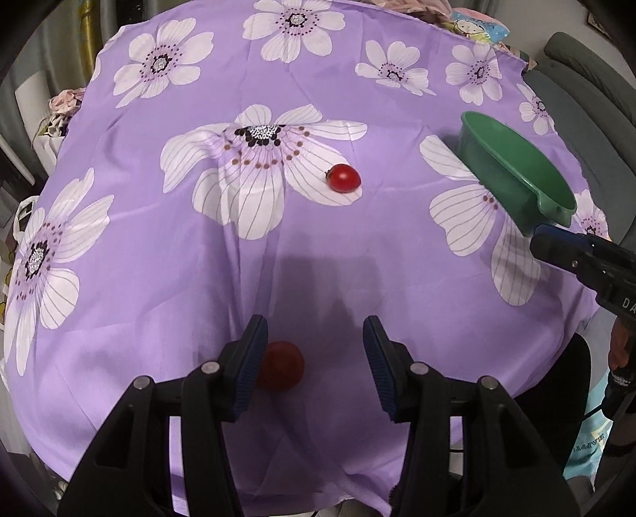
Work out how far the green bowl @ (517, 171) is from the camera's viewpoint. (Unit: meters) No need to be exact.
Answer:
approx. 0.17 meters
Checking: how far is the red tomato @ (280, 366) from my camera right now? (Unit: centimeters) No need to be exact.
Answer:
approx. 12 centimeters
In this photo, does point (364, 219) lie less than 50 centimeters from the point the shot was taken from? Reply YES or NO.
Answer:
YES
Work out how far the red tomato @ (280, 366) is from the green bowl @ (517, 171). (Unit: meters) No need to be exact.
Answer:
approx. 0.27 meters
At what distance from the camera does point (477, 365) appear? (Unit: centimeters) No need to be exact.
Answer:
approx. 14 centimeters
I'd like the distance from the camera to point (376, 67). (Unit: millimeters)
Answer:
approx. 486 millimeters
